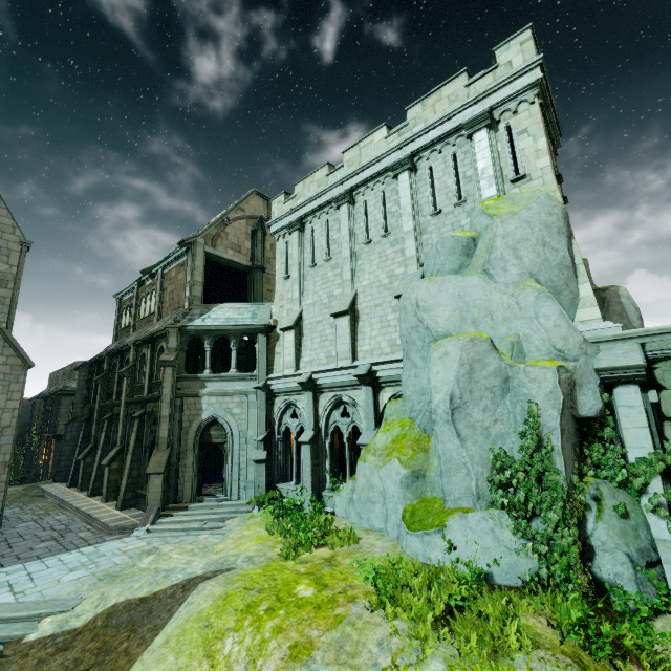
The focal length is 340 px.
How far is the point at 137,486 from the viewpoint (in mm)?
17266

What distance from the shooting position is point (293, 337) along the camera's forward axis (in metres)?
16.2

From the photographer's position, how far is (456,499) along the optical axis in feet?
26.5

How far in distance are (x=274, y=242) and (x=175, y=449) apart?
15766mm

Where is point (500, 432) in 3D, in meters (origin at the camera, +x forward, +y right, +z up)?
(7.85, 3.86, -2.27)

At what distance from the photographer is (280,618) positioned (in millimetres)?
6344

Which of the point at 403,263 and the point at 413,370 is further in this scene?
the point at 403,263

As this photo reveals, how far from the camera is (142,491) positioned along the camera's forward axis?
54.9 feet

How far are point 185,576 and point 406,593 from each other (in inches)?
233

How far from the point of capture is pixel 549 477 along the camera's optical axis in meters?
6.87

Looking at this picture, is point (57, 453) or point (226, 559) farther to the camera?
point (57, 453)

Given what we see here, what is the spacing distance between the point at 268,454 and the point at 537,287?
13490mm

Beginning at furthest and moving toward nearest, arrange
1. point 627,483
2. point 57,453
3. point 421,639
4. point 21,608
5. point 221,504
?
point 57,453 → point 221,504 → point 21,608 → point 627,483 → point 421,639

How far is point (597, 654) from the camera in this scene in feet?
17.7

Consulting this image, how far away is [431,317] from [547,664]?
291 inches

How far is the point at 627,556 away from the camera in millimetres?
6777

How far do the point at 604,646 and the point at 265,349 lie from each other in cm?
1494

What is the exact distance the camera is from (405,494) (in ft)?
30.8

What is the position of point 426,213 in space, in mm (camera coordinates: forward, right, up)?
(13195, 3567, 4804)

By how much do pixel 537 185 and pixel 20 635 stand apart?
18303mm

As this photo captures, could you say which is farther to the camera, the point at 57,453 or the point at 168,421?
the point at 57,453

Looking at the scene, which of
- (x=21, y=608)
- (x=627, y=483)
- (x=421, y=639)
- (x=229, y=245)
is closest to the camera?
(x=421, y=639)

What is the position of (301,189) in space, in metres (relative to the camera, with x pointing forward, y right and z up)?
(18.34, -1.86, 8.00)
